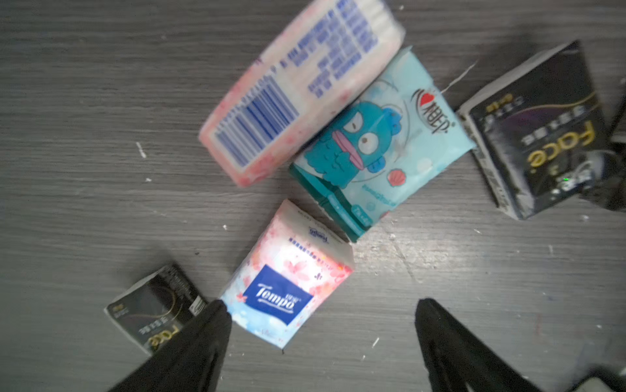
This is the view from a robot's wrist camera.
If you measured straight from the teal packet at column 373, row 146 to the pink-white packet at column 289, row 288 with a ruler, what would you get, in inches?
3.4
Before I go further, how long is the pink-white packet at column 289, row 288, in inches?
3.0
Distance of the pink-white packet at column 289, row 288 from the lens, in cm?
12.4
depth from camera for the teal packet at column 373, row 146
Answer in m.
0.098
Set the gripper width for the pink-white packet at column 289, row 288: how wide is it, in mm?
51
